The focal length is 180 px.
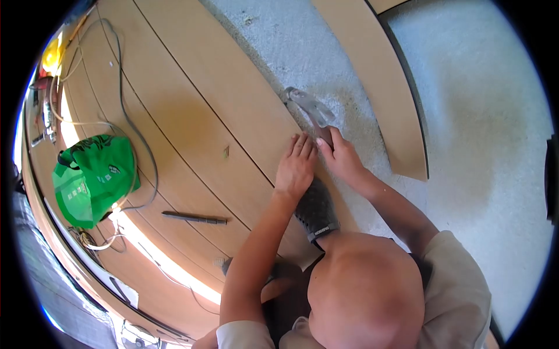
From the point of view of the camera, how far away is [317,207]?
483 mm

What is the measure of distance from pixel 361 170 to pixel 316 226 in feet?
0.631

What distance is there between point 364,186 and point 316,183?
151 mm

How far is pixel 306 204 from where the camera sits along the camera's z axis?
494 millimetres

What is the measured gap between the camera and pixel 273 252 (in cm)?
33.5

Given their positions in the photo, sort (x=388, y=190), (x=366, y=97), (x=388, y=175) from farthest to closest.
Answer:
(x=388, y=175), (x=366, y=97), (x=388, y=190)

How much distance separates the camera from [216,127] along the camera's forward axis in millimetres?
414

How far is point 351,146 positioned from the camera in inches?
15.25

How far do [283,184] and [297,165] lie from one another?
0.173ft

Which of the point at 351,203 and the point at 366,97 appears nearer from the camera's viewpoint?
the point at 366,97

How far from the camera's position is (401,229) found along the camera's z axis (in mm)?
346

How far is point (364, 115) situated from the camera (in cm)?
47.7

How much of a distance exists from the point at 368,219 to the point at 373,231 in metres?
0.077

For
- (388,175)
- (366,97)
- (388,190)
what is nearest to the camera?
(388,190)

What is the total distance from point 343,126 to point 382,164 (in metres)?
0.205

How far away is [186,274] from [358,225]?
29.14 inches

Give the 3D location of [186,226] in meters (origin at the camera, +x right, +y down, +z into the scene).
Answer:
(-0.327, 0.153, 0.509)

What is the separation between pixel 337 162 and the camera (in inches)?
15.04

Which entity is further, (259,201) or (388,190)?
(259,201)

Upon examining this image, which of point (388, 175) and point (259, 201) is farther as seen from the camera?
point (388, 175)

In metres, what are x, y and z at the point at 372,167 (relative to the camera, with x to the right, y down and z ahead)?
(0.290, -0.038, 0.553)

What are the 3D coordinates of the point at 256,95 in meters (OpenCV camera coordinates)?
(-0.072, -0.205, 0.401)

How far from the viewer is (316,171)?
0.493 m
